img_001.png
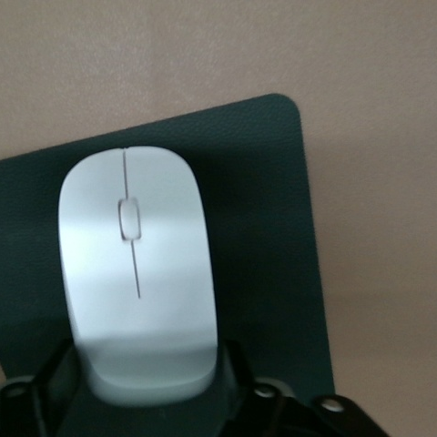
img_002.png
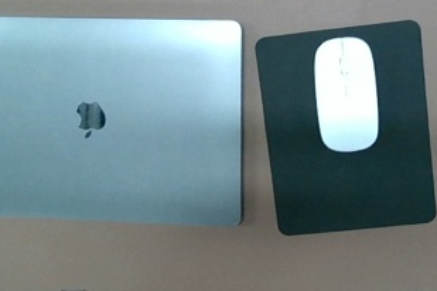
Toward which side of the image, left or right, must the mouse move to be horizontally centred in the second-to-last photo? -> right
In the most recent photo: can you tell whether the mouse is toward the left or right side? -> right
